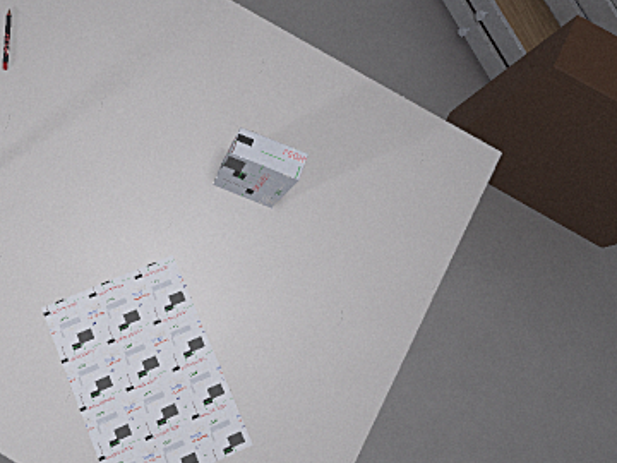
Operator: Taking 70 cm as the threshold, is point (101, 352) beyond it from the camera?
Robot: Yes
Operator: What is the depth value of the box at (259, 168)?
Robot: 93.0 cm
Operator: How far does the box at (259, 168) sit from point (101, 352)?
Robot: 34.9 cm
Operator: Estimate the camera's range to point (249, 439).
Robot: 99.9 cm
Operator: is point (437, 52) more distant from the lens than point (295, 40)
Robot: Yes
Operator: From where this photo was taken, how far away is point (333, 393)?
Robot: 104.7 cm
